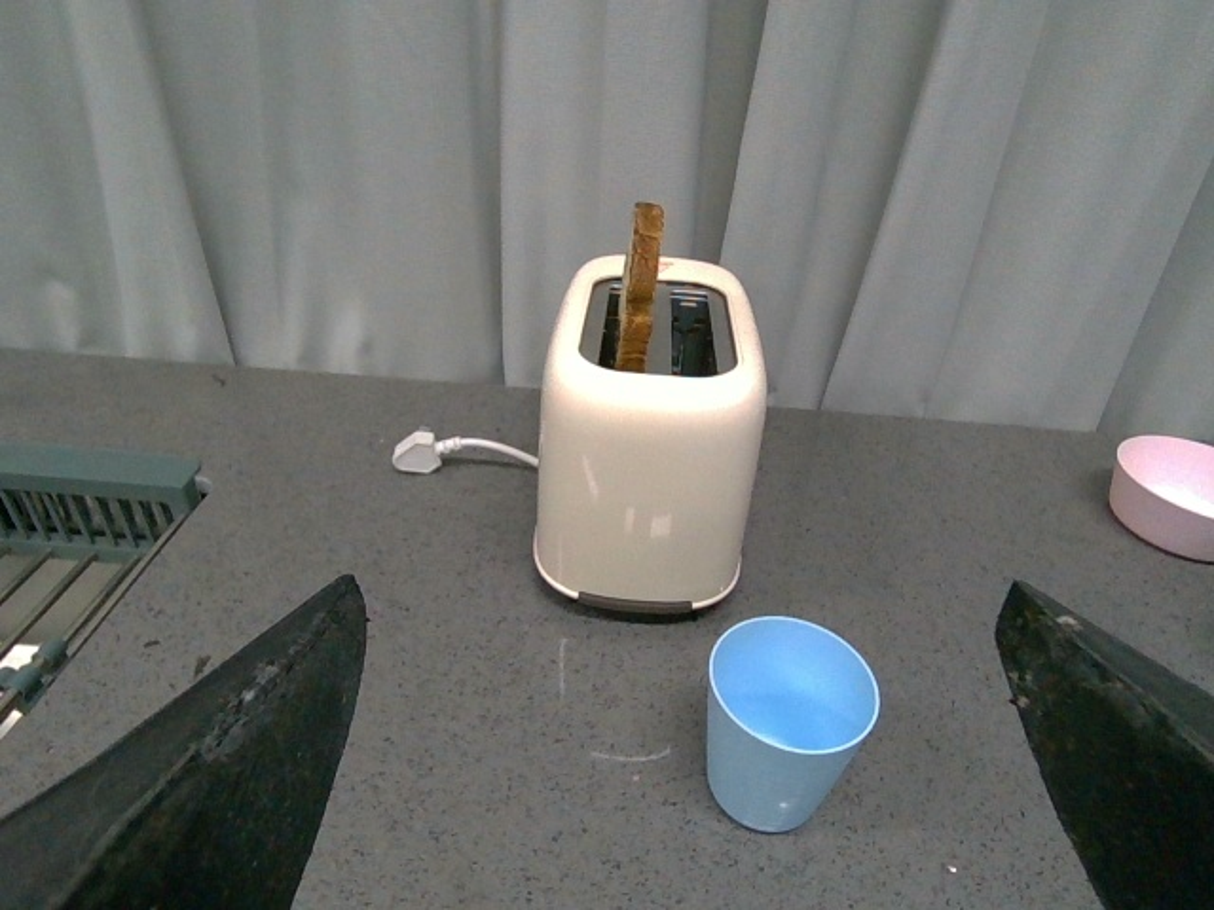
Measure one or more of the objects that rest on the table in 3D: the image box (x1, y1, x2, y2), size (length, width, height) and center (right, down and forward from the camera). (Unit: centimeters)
1. light blue cup: [708, 616, 880, 832]; [7.8, 7.5, 8.2]; [8.6, 13.7, 36.9] cm

